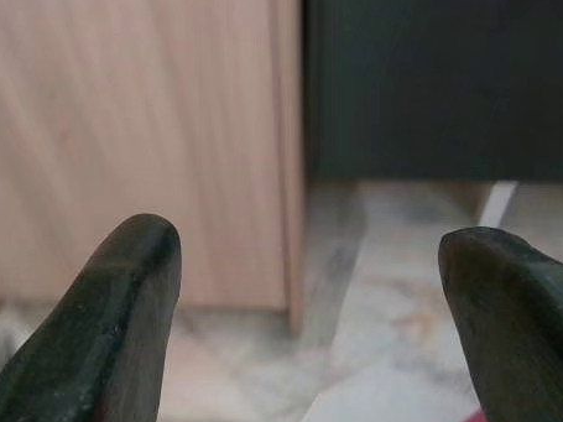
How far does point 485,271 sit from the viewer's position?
0.09m

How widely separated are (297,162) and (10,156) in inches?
13.34

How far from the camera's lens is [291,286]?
29.29 inches

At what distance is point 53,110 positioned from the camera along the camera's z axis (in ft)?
1.74

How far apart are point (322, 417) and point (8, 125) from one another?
59.2cm

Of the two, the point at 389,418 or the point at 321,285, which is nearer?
the point at 389,418

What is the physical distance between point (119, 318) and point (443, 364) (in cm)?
84.1

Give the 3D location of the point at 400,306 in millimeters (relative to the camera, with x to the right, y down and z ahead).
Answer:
(212, 170, 897)

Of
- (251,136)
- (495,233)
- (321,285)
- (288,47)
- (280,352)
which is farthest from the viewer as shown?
(321,285)

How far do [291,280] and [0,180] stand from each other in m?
0.41

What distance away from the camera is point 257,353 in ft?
2.76

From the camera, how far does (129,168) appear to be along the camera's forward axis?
0.59 meters

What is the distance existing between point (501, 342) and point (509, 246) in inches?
0.63

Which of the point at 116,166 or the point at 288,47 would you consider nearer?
the point at 288,47

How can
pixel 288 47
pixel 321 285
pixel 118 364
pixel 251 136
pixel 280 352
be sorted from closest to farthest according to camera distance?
1. pixel 118 364
2. pixel 288 47
3. pixel 251 136
4. pixel 280 352
5. pixel 321 285

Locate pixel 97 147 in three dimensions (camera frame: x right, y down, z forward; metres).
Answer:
(-0.210, -0.072, 0.566)

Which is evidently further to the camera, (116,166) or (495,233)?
(116,166)

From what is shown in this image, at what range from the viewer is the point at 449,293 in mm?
102

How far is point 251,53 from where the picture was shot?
46.7cm

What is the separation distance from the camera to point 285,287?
75.1cm

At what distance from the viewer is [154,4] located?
437 millimetres

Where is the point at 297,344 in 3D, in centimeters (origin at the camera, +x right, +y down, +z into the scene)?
(2.7, 22.7, 85.1)

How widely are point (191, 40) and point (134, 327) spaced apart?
43.2 centimetres
